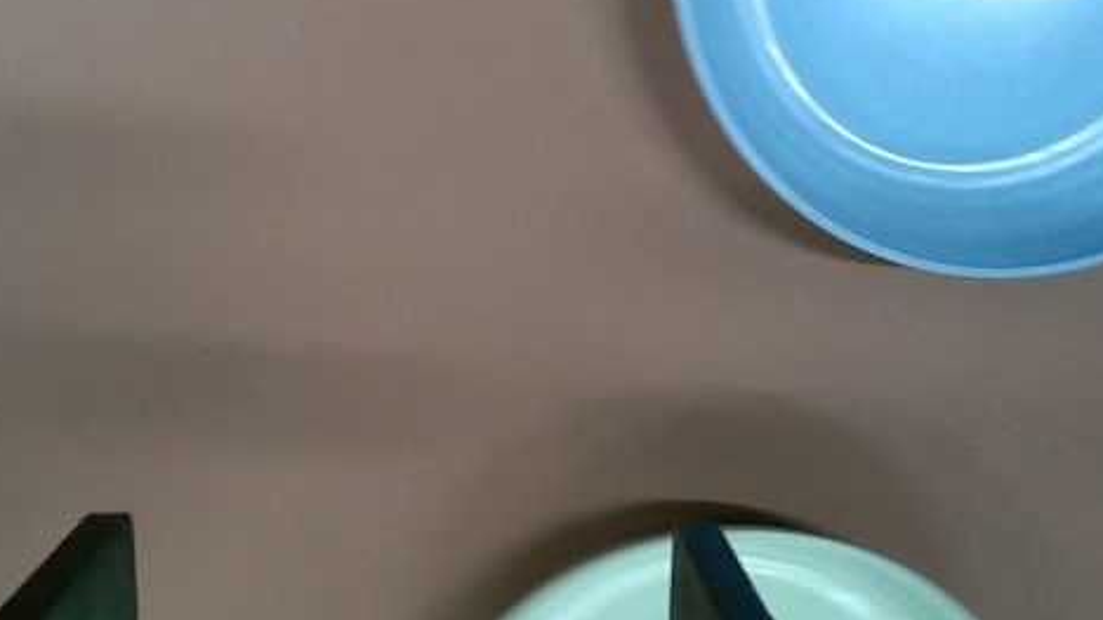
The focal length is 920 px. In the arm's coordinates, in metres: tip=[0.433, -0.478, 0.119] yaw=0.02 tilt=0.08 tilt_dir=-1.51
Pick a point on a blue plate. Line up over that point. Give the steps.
Blue plate: pixel (738, 95)
Going straight down, the gripper lands at: (428, 355)
Gap right in the picture: about 0.090 m
Gap up in the picture: about 0.079 m
Picture right, in the arm's axes = (cos(yaw), sin(yaw)) = (cos(0.02), sin(0.02)) = (1.000, 0.020)
Picture up, in the arm's axes = (-sin(yaw), cos(yaw)) = (-0.020, 1.000)
Move = gap right * picture right + gap up * picture up = 0.090 * (1.000, 0.020) + 0.079 * (-0.020, 1.000) = (0.088, 0.081) m
New position = tip + move = (0.433, -0.478) + (0.088, 0.081) = (0.521, -0.397) m
Length of the move = sqrt(0.088^2 + 0.081^2) = 0.120 m
Lined up already (within 0.02 m)? 0.120 >= 0.02, so no
